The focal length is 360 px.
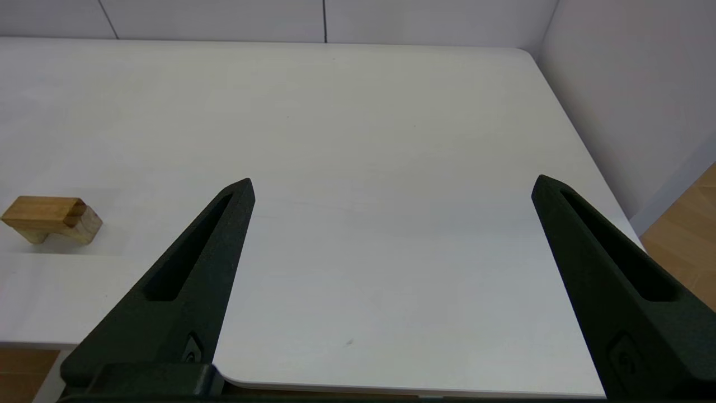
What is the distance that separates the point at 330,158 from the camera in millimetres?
485

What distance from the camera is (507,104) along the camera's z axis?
57.7 centimetres

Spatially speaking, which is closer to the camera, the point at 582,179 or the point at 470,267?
the point at 470,267

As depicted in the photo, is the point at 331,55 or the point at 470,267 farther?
the point at 331,55

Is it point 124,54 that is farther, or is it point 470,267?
point 124,54

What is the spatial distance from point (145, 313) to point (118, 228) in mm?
399

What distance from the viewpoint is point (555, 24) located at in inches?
25.31

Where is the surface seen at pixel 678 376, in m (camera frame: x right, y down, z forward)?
(0.057, 0.031, 0.064)

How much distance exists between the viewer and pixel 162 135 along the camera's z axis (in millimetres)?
517

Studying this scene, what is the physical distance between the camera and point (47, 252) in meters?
0.378

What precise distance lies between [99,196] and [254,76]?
319 millimetres

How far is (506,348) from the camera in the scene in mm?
313

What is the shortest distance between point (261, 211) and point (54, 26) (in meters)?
0.661

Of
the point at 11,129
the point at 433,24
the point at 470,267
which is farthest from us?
the point at 433,24

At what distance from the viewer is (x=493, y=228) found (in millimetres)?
404

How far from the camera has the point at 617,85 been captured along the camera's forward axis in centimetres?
47.9

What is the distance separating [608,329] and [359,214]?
0.341m

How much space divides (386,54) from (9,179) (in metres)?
0.607

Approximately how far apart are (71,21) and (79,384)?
0.894m

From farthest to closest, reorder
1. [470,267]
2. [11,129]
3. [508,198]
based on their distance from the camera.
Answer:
1. [11,129]
2. [508,198]
3. [470,267]

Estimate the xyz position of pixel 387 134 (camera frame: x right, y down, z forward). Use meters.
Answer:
(0.041, -0.100, 0.520)

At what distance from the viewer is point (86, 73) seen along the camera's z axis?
63.9cm

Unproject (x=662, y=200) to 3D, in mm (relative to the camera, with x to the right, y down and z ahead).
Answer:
(349, -4, 412)
